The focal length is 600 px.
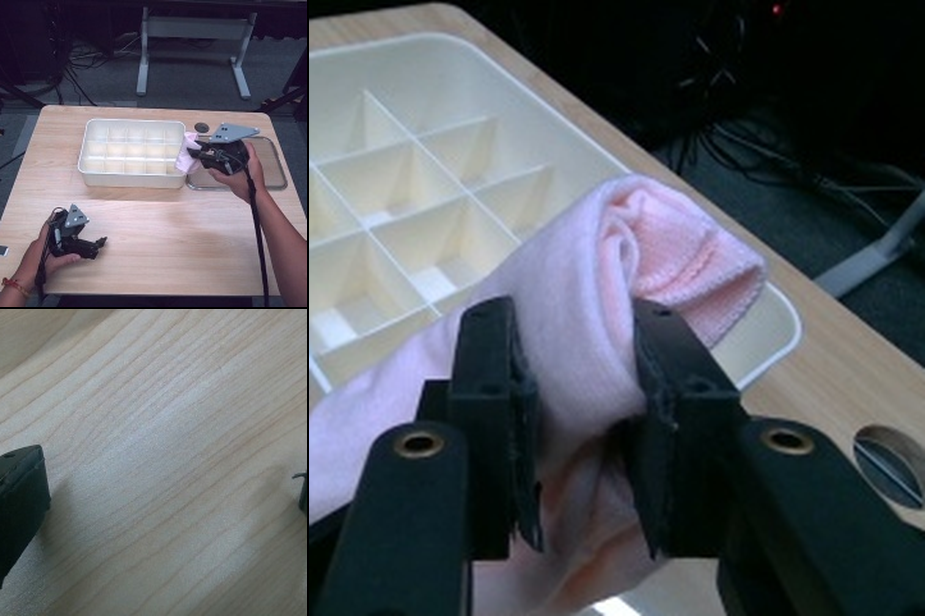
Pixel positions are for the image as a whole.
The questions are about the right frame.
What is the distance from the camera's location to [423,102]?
384mm

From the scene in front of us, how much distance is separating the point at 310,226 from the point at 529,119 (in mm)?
144

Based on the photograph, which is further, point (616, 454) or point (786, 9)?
point (786, 9)

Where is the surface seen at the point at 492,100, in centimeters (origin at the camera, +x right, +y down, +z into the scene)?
(-7.9, -13.2, 37.1)

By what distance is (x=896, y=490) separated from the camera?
0.347 meters

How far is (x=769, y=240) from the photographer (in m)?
1.551

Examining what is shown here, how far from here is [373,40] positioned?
0.498 m

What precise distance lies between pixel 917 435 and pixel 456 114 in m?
0.344

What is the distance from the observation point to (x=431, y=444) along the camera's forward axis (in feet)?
0.213

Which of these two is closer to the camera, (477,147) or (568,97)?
(477,147)

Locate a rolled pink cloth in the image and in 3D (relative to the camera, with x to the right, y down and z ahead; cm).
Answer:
(593,317), at (-0.3, 0.1, 8.3)

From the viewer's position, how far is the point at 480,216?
31.8cm

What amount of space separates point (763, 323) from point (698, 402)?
0.762ft

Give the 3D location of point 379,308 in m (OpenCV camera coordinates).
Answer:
(-0.126, 0.001, 0.303)

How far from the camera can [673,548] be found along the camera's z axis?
0.255 feet

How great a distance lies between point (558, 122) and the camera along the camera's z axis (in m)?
0.344

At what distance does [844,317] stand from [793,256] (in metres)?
1.152

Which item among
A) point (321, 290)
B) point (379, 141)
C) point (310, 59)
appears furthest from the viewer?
point (379, 141)
